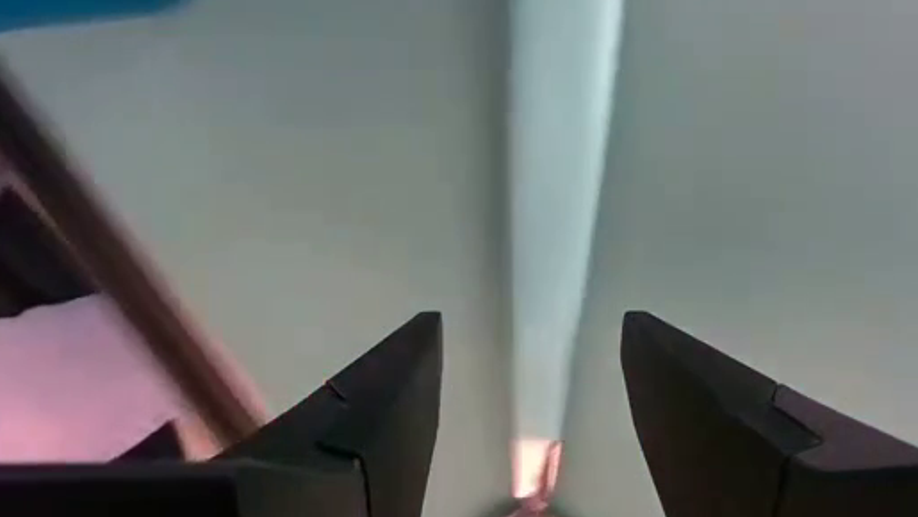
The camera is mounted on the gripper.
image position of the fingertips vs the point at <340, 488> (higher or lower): Higher.
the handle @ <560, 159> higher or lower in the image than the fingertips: Higher.
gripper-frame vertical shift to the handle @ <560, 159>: 3 cm up.
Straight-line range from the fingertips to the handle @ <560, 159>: 4 cm.
